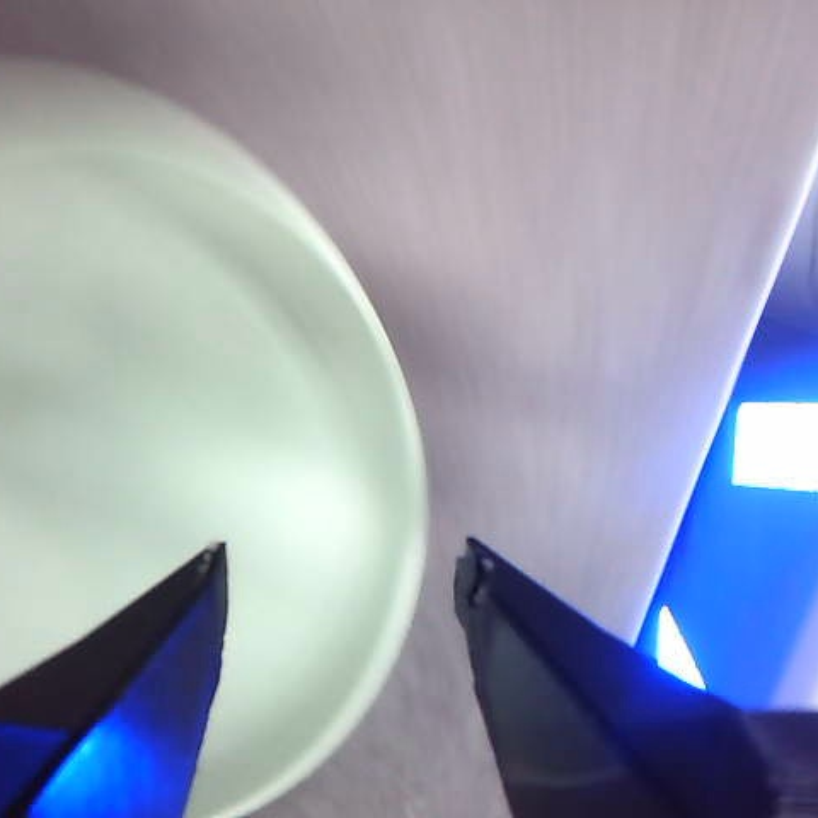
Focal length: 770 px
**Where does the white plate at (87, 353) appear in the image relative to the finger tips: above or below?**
Above

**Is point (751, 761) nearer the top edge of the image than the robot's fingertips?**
No

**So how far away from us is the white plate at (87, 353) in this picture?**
Around 8.6 inches

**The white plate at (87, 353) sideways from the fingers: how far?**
Left by 2.9 inches

